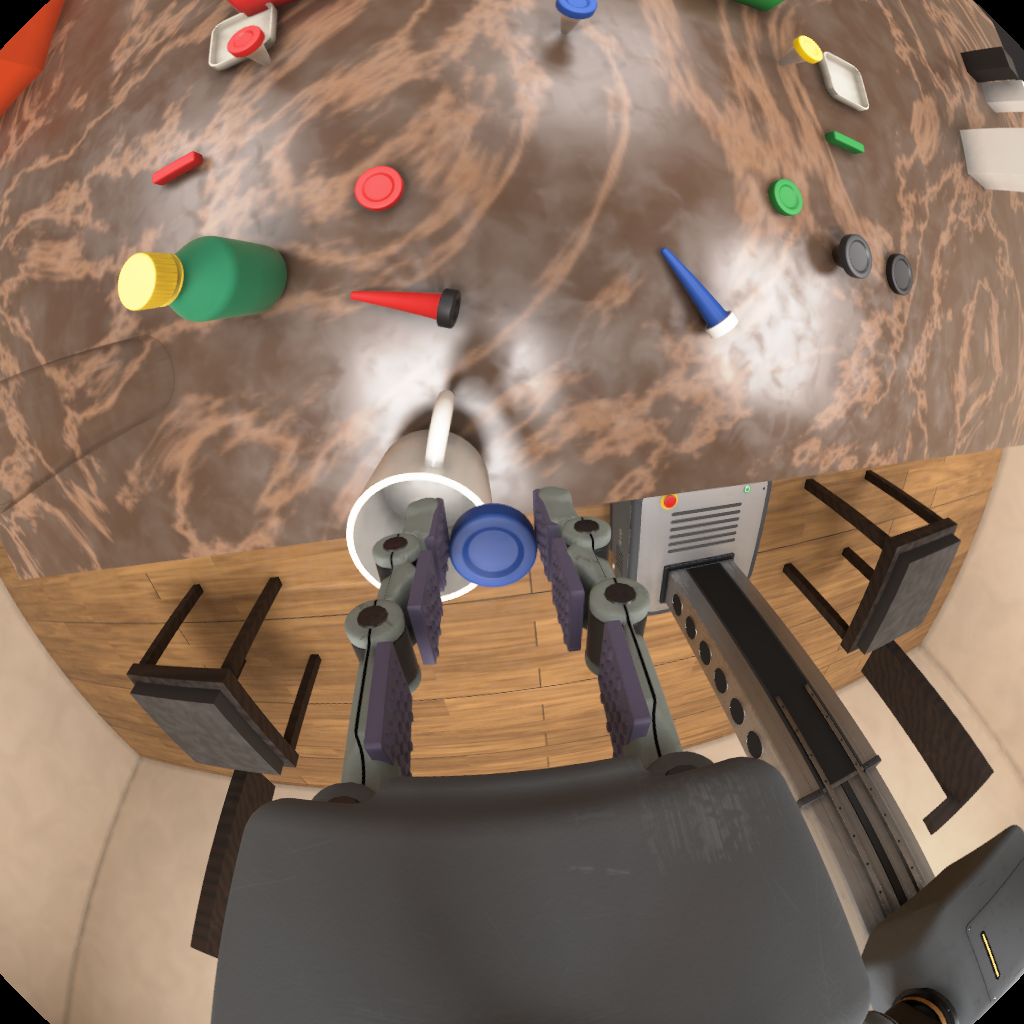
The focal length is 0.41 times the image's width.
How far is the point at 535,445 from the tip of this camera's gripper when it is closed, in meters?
0.18

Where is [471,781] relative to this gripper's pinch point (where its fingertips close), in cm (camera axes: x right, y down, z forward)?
(0.1, 2.6, -9.0)

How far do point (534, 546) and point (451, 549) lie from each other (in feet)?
0.10

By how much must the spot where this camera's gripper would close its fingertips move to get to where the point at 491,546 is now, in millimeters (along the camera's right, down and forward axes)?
(-1, 1, 11)

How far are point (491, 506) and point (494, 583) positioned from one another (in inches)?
1.20

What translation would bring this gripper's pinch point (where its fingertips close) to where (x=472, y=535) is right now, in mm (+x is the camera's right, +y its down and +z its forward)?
(-7, -3, 7)

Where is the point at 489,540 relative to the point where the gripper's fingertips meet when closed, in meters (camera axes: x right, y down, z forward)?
(-0.001, -0.001, 0.010)

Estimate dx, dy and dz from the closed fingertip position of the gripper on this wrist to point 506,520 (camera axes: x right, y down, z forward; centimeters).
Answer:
(0.5, -0.8, 0.4)

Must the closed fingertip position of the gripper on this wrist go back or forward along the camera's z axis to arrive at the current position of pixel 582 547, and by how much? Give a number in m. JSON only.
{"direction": "back", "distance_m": 0.023}

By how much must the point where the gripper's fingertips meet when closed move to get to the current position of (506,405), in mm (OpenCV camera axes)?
(3, -88, 154)

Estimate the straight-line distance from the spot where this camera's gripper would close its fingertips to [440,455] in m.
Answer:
0.10

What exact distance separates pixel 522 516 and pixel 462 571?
0.03m

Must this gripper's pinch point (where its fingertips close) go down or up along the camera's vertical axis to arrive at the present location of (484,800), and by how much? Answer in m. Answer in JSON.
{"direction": "down", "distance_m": 0.026}

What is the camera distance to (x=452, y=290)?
234mm

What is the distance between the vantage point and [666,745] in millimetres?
66

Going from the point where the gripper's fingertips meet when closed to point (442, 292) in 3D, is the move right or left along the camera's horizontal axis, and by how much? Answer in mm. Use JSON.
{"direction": "left", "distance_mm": 37}

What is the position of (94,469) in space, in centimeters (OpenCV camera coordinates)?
(-42.6, -4.3, 26.9)

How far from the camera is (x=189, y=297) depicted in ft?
0.49

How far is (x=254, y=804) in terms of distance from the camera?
0.95 meters

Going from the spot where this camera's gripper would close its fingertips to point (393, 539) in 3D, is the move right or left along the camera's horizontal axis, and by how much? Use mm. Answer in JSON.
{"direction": "left", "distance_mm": 29}
